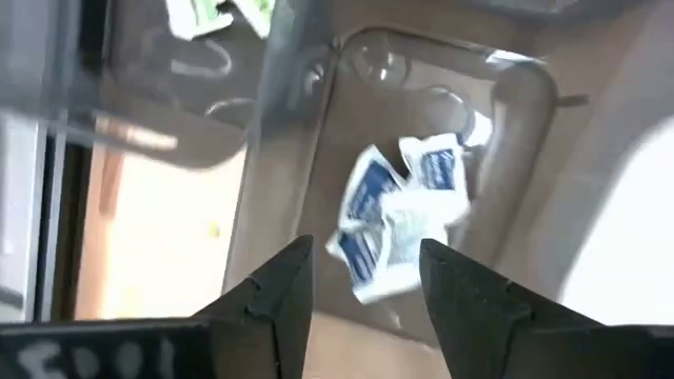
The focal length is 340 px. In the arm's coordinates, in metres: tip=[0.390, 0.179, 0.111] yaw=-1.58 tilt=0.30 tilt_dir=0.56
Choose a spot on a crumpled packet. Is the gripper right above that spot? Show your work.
Crumpled packet: pixel (394, 215)
Spot straight below the gripper: (382, 212)
Error right in the image ≈ 0.007 m
Error up in the image ≈ -0.002 m
Image right, in the arm's axes = (cos(yaw), sin(yaw)) = (cos(-1.58), sin(-1.58)) = (-0.009, -1.000)
Image up, in the arm's axes = (-sin(yaw), cos(yaw)) = (1.000, -0.009)
Move = error right × image right + error up × image up = 0.007 × (-0.009, -1.000) + (-0.002) × (1.000, -0.009) = (-0.002, -0.007) m
Goal = tip + move = (0.390, 0.179) + (-0.002, -0.007) = (0.388, 0.172) m
Length of the move = √((-0.002)² + (-0.007)²) = 0.007 m
Lined up (within 0.02 m)? 0.007 < 0.02, so yes
